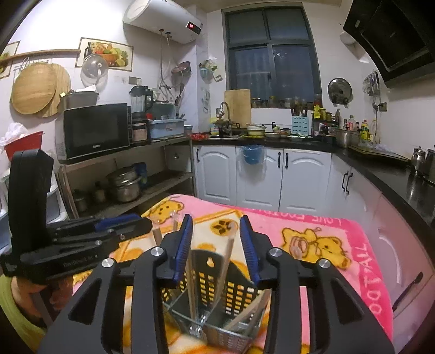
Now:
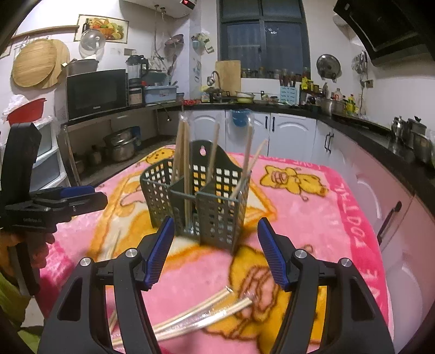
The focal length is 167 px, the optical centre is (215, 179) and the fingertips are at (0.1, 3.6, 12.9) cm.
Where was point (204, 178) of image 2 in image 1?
[212, 290]
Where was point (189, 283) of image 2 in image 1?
out of view
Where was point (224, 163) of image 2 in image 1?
[236, 280]
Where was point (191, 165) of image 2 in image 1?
[197, 272]
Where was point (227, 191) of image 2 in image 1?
[238, 305]
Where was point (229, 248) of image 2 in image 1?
[239, 351]
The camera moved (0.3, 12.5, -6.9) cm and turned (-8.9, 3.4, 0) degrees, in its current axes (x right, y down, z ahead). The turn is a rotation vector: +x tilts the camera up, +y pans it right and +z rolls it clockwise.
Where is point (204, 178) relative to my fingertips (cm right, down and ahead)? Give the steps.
Match in image 1: (212, 290)
Lens distortion: too large to triangulate
Depth by eye ≈ 30.5 cm
Right of the camera = (x − centre x) × depth ÷ focal length = (204 − 215) × 30.5 ÷ 167 = -2.0 cm
Down from the camera = (y − centre y) × depth ÷ focal length = (178 − 179) × 30.5 ÷ 167 = -0.2 cm
Offset = (right, down, depth) − fingertips = (-2.0, -0.2, 30.5) − (0.1, 3.6, 12.9) = (-2.1, -3.8, 17.6) cm
Between the fingers? no
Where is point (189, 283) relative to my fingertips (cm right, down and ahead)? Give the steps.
Match in image 1: out of view, so can't triangulate
Depth by eye ≈ 20.7 cm
Right of the camera ≈ -3.8 cm
Down from the camera ≈ 15.1 cm
Offset = (right, down, depth) − fingertips = (-3.8, 15.1, 20.7) − (0.1, 3.6, 12.9) = (-3.9, 11.5, 7.8) cm
Between the fingers? no
